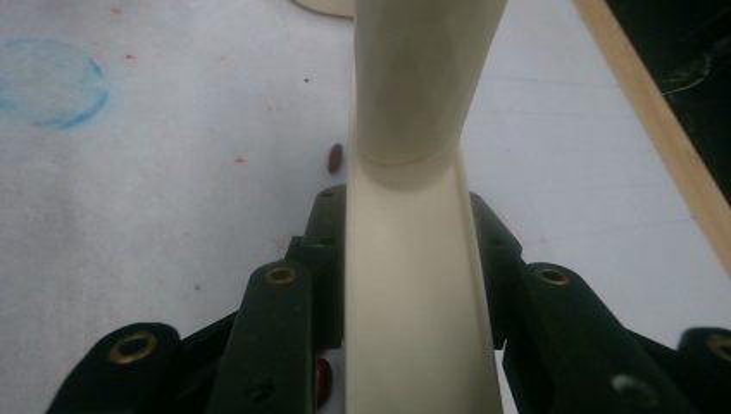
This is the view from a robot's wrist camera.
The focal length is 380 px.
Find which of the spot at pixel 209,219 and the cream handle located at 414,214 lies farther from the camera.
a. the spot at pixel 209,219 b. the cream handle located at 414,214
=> a
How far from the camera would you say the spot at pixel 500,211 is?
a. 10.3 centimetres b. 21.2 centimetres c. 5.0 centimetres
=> b
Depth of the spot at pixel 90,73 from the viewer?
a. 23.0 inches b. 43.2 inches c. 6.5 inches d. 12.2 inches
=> c
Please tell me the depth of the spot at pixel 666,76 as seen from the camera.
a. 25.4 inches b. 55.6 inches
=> b
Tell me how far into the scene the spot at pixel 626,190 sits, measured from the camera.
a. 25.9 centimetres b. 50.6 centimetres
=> a
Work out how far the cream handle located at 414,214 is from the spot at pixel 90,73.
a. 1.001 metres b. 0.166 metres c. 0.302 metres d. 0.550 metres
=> b
